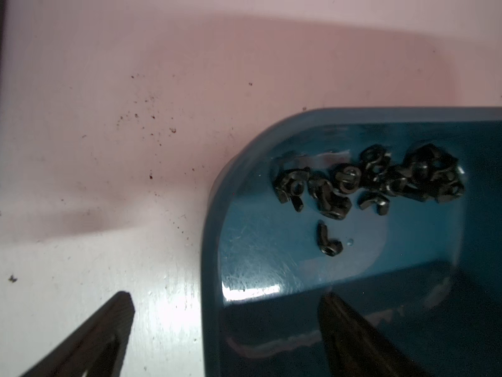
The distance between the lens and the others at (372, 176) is 154 millimeters.
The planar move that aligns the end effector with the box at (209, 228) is 6 millimeters left and 41 millimeters up.
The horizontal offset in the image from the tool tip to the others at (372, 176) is 108 millimeters right.
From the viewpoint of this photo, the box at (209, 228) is 76 millimeters away.
